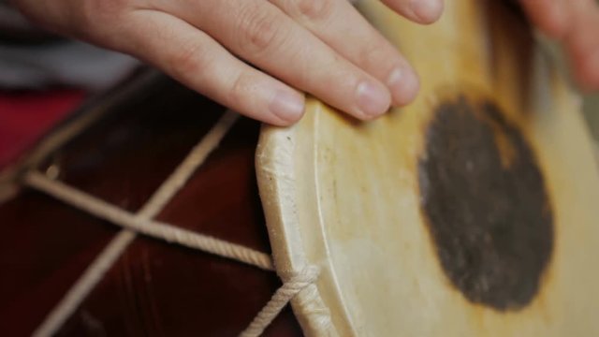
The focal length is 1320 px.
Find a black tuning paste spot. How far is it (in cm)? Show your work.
Position in the image: (486, 205)
Edge pixels: (458, 98), (512, 308)
Apparent span = √((512 − 458)² + (308 − 98)²) = 217 px
Actual span ≈ 8.8 cm
Depth = focal length × actual span ÷ apparent span = 1320 × 8.8 ÷ 217 = 53.5 cm
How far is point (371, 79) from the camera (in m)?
0.480
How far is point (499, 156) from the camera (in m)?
0.554
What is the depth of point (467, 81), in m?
0.548
